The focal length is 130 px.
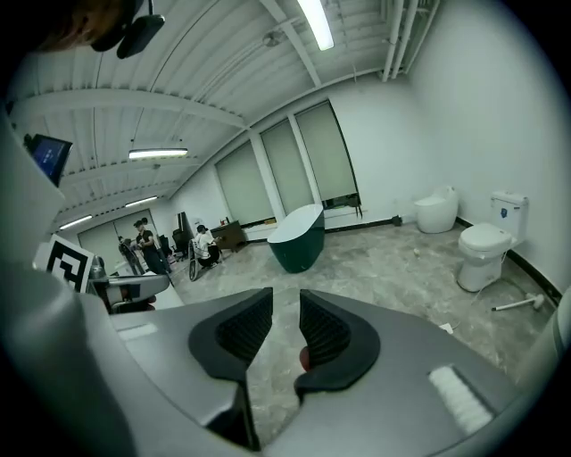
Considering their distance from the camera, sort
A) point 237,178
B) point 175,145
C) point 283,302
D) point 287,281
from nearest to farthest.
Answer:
point 283,302 < point 287,281 < point 175,145 < point 237,178

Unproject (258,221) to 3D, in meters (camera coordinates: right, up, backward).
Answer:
(-0.776, 0.046, -3.591)

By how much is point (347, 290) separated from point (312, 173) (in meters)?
2.174

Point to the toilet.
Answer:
(485, 251)

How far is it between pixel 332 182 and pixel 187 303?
10.551 ft

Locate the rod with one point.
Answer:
(516,304)

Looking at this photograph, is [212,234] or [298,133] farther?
[212,234]

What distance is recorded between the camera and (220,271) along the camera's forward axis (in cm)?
237.8

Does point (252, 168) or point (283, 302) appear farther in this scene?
point (252, 168)

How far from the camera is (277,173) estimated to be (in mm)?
2927

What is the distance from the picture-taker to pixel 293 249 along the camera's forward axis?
1523mm

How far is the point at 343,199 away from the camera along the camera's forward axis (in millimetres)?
2551

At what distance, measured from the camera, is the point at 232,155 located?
3.254 m

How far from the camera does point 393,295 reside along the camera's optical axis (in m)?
0.861

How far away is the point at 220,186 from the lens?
3.678 m

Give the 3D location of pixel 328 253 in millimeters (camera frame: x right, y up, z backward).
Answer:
(622, -441, -1940)

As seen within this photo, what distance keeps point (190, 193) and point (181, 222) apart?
49.76 inches

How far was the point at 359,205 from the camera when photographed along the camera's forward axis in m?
2.330

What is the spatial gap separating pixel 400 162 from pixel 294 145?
6.641ft
